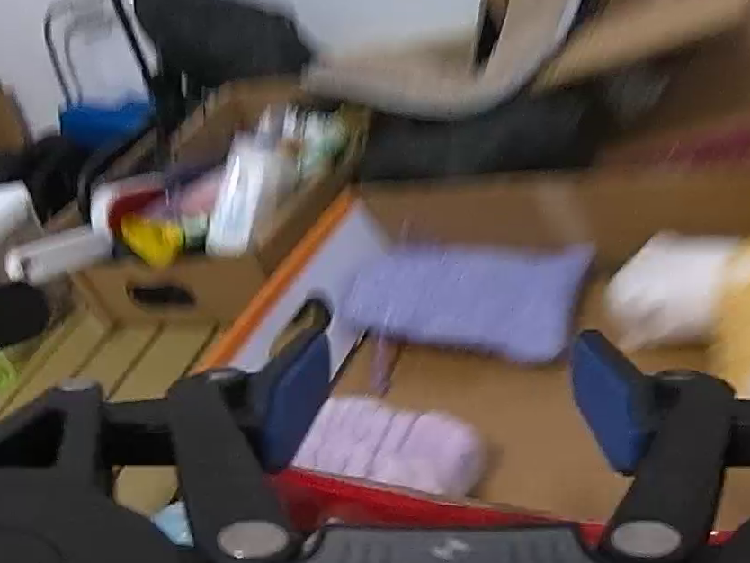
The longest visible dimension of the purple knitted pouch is 14.6 centimeters.
